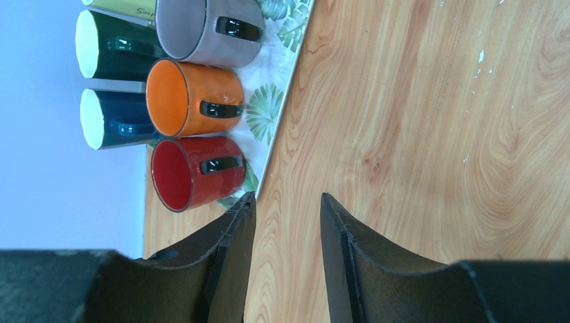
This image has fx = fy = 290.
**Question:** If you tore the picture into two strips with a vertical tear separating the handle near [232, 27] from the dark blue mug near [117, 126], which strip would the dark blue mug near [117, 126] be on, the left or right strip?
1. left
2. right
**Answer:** 1

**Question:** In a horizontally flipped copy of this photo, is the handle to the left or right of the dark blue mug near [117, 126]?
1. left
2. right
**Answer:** 1

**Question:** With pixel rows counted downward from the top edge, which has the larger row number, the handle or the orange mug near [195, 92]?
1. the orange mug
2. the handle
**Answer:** 1

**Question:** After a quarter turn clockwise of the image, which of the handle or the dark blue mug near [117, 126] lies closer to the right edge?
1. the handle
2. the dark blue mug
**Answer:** 1

